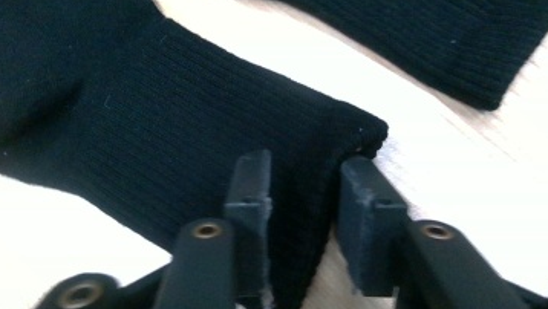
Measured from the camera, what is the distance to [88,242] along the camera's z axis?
0.113 metres

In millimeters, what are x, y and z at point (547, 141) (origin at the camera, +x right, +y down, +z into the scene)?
(94, -4, 116)

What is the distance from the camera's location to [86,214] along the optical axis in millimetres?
116

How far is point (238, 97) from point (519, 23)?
0.347ft

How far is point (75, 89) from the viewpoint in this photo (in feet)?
0.375

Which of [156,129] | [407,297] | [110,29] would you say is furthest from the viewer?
[110,29]

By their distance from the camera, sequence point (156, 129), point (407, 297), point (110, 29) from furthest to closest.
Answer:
point (110, 29)
point (156, 129)
point (407, 297)

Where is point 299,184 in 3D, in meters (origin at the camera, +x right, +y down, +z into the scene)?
(0.007, 0.008, 0.088)

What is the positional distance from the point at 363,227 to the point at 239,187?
29mm

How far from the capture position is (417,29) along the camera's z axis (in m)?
0.126

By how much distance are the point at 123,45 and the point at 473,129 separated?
0.423 ft

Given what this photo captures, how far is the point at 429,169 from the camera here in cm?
11.5

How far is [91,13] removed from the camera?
0.135 meters

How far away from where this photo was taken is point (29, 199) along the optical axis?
0.392 ft

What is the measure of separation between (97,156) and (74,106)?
0.025 meters

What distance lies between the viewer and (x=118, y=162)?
3.92 inches

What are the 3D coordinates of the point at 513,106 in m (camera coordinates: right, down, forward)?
(0.086, -0.017, 0.120)

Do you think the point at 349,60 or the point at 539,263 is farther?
the point at 349,60

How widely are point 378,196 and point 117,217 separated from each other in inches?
3.30

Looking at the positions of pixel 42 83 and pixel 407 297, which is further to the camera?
pixel 42 83

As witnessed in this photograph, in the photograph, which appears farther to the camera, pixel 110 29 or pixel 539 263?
pixel 110 29

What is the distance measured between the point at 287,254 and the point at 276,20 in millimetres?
97

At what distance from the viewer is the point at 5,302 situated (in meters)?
0.109
